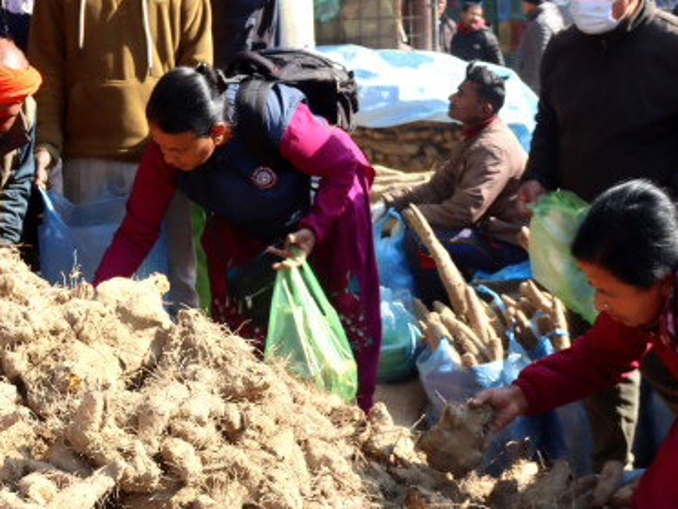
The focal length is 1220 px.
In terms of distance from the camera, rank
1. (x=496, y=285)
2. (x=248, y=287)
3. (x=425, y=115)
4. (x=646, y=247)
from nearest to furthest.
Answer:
(x=646, y=247)
(x=248, y=287)
(x=496, y=285)
(x=425, y=115)

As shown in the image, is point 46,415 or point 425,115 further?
point 425,115

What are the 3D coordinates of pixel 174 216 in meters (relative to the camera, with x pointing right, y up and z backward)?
(-0.56, 0.13, -4.14)

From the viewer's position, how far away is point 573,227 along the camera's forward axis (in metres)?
3.78

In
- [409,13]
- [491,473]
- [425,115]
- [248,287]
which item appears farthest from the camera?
[409,13]

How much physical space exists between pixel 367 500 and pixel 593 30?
1.77 metres

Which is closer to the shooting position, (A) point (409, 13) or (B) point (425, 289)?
(B) point (425, 289)

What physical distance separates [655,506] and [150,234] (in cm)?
174

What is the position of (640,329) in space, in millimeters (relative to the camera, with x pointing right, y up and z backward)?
(689, -171, -2818)

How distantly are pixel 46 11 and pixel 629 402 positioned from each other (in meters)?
2.31

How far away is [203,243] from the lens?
3.93 metres

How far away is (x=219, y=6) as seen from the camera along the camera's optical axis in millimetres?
4782

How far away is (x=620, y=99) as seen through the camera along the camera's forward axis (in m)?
3.77

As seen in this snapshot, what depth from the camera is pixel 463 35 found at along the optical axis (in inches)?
454

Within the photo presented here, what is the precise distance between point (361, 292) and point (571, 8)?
109 centimetres

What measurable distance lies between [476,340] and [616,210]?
7.12 feet

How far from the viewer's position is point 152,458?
2.45 meters

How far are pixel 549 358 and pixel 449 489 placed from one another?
43cm

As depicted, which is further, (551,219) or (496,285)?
(496,285)

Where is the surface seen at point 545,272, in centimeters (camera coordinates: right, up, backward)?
(65, -6, -385)

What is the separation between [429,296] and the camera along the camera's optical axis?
5.40m

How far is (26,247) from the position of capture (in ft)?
13.4

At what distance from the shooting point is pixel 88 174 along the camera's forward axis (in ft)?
13.8
